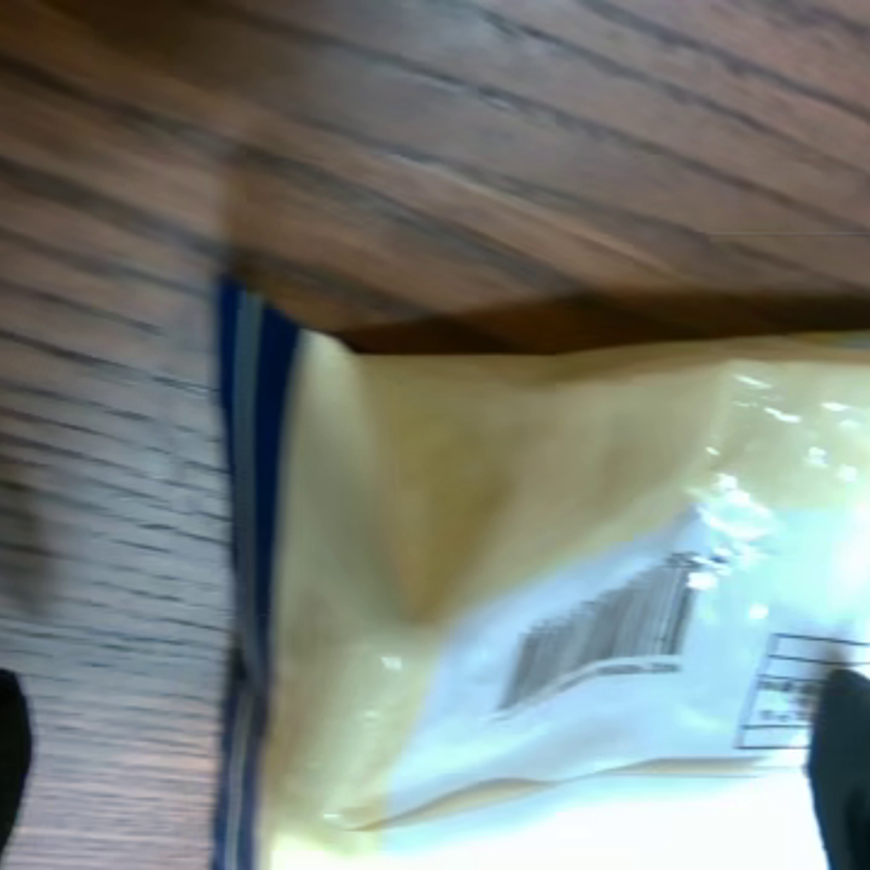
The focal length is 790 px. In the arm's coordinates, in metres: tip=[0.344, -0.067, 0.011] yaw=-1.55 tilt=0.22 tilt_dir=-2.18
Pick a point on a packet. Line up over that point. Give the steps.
Packet: at (581, 547)
Spot straight below the gripper: (396, 714)
Offset right in the picture ≈ 0.020 m
Offset up in the picture ≈ 0.025 m
Picture right, in the arm's axes = (cos(yaw), sin(yaw)) = (cos(-1.55), sin(-1.55)) = (0.021, -1.000)
Picture up, in the arm's axes = (-sin(yaw), cos(yaw)) = (1.000, 0.021)
Move = offset right × picture right + offset up × picture up = 0.020 × (0.021, -1.000) + 0.025 × (1.000, 0.021) = (0.025, -0.019) m
Target = tip + move = (0.344, -0.067) + (0.025, -0.019) = (0.369, -0.086) m
Length of the move = √(0.025² + (-0.019)²) = 0.031 m
Lined up already (within 0.02 m)? 0.031 ≥ 0.02, so no
